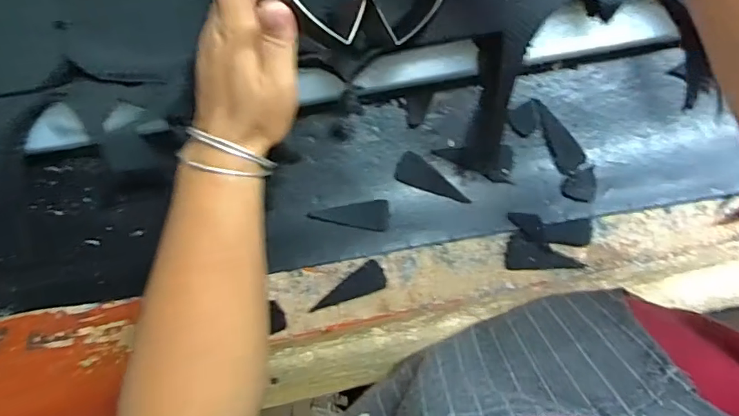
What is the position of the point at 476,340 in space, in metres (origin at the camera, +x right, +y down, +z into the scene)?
(0.063, 0.077, 0.297)

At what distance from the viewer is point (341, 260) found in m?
0.44

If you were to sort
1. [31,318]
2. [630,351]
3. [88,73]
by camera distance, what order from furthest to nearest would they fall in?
[31,318]
[88,73]
[630,351]

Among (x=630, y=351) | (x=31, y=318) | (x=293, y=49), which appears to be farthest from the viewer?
(x=31, y=318)

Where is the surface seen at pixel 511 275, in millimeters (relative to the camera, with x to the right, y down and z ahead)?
(125, 59, 447)

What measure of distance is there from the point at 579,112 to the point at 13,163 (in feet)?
1.56

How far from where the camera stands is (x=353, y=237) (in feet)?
1.47

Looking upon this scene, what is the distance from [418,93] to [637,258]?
0.788 feet

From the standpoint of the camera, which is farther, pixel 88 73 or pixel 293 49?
pixel 88 73

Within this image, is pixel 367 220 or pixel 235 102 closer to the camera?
pixel 235 102

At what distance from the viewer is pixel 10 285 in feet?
1.49

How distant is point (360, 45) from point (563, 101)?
196 mm

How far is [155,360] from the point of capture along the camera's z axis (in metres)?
0.32

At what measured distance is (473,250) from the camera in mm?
443

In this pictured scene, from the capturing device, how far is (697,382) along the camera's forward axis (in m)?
0.20

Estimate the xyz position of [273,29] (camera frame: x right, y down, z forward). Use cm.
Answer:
(-5.9, -11.1, 31.6)

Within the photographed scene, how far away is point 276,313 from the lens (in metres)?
0.45

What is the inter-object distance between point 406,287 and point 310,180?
12.6 centimetres

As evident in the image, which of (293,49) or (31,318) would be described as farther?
(31,318)

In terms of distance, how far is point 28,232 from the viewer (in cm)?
44.9

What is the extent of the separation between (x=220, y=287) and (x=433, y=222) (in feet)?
0.61

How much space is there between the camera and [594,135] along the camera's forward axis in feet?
1.48

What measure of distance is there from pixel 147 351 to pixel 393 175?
0.784 ft
